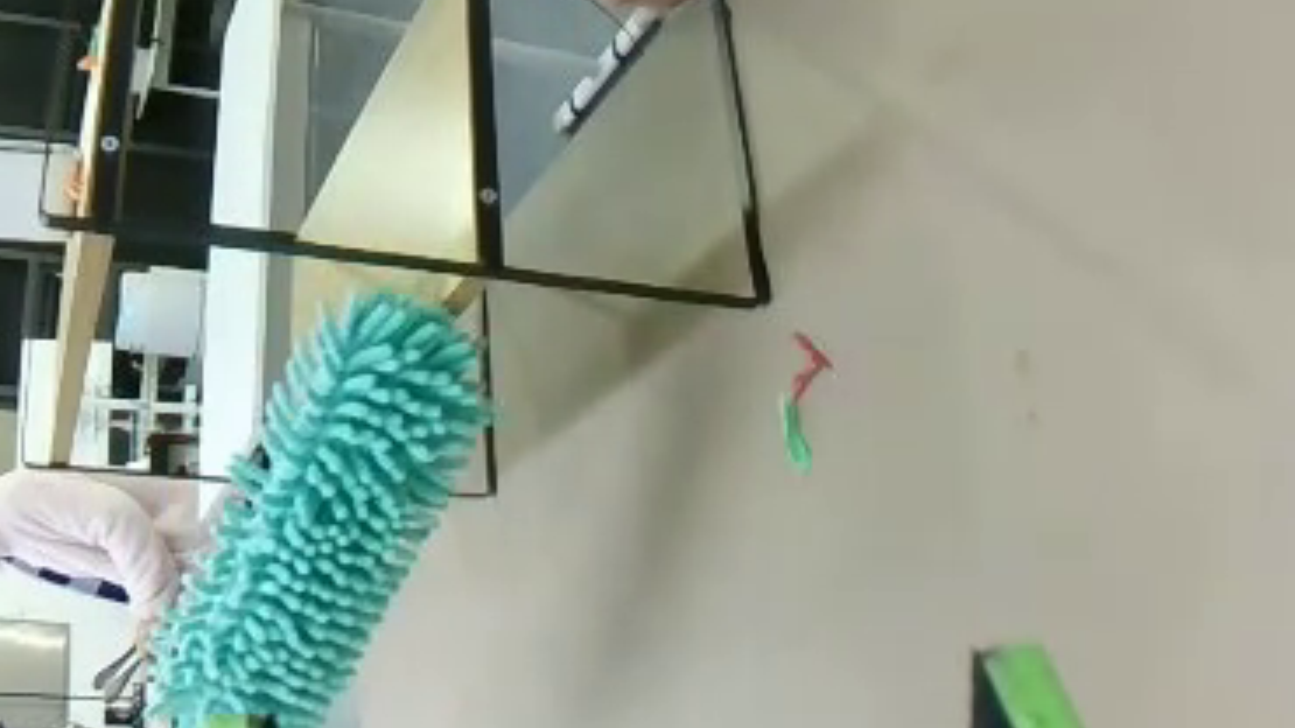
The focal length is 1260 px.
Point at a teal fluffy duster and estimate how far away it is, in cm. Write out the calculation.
Pixel: (372, 418)
Endpoints: (226, 505), (394, 591)
Apparent size = sqrt((394 - 226)**2 + (591 - 505)**2) = 189 px
True size ~ 9.9 cm
Distance = focal length * true size / apparent size = 1260 * 9.9 / 189 = 66.0 cm
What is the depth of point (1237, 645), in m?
0.364
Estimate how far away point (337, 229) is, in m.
0.835
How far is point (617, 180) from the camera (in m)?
0.820
